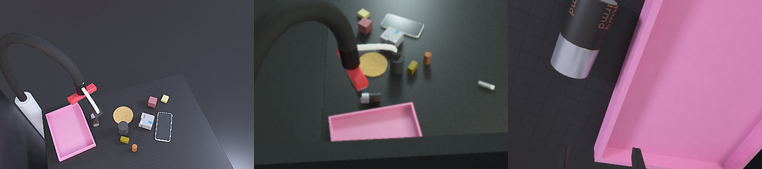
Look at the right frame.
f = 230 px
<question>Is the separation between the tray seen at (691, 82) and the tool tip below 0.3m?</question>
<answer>yep</answer>
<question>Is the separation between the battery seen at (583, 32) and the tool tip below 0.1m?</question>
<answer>yep</answer>
